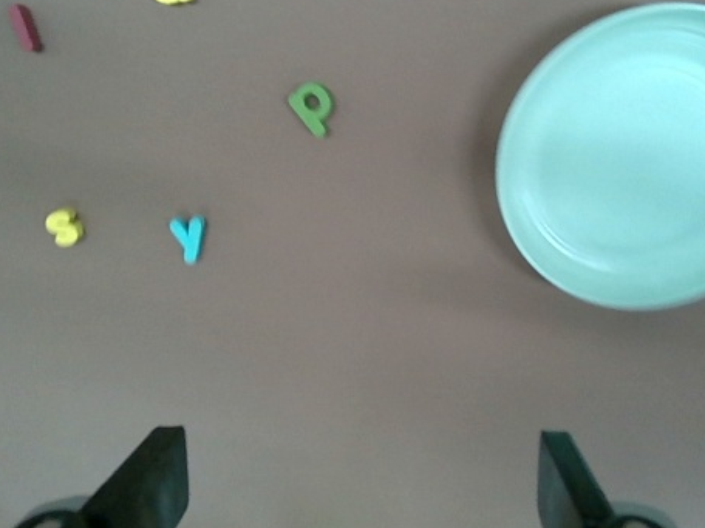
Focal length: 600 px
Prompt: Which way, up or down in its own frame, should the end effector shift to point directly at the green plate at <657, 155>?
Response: You'd move up.

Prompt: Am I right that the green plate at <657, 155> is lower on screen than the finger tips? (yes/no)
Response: No.

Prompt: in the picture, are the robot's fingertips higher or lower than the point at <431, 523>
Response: The robot's fingertips are higher in the picture.

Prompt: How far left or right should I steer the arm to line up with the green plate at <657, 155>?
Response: Something like 17.8 cm to the right.

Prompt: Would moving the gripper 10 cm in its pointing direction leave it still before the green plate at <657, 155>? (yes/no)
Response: yes

